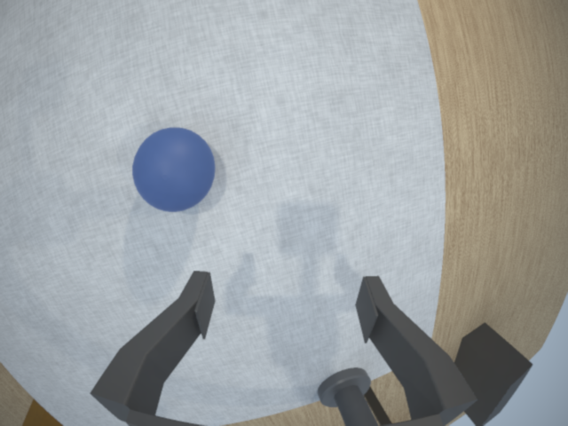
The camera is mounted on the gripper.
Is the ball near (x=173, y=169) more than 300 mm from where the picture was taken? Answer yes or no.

No

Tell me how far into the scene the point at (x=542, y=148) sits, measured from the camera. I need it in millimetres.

1335 mm

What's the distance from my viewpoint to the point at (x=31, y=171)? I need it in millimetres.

192 mm

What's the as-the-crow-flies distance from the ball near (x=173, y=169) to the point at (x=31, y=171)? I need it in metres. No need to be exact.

0.19 m

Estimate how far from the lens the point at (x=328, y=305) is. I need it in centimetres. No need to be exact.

32 cm

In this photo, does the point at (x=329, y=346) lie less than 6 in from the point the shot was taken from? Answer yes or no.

No

